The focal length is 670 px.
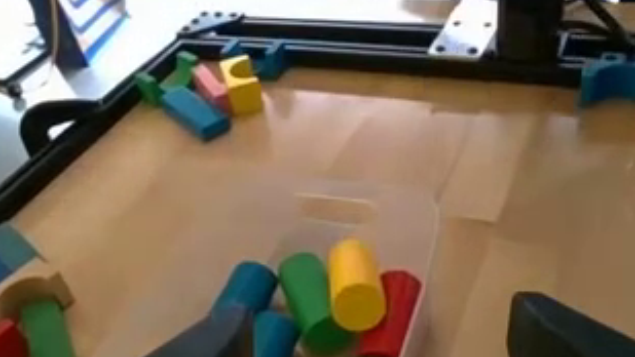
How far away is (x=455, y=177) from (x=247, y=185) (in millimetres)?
164

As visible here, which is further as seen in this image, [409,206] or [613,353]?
[409,206]

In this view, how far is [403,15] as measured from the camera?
28.90 inches

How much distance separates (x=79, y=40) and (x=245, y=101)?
8.481 feet

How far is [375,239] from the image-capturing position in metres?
0.470

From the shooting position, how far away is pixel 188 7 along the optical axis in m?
3.228

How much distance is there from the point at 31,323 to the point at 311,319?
0.192m

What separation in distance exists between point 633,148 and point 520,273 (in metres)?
0.164

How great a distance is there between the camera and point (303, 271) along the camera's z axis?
1.339 ft

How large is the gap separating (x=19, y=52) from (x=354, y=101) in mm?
3001

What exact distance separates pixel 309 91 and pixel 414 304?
326 mm

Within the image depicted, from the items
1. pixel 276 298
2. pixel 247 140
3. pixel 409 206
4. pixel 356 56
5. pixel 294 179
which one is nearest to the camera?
pixel 276 298

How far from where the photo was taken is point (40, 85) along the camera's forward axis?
9.504 feet

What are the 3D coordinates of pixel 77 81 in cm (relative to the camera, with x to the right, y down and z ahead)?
(-103.7, -41.7, 285.3)

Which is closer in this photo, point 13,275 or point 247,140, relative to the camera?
point 13,275

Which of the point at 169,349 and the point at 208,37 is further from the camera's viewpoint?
the point at 208,37

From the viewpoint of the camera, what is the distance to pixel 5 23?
3531 mm

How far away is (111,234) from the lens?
51.5 centimetres

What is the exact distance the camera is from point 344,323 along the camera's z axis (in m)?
0.363

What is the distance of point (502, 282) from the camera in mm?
421

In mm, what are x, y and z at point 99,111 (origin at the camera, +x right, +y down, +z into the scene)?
(-213, -64, 646)

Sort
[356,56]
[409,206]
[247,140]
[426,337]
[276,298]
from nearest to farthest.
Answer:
[426,337] < [276,298] < [409,206] < [247,140] < [356,56]

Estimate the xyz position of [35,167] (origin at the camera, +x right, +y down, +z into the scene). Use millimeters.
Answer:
(-251, -10, 584)
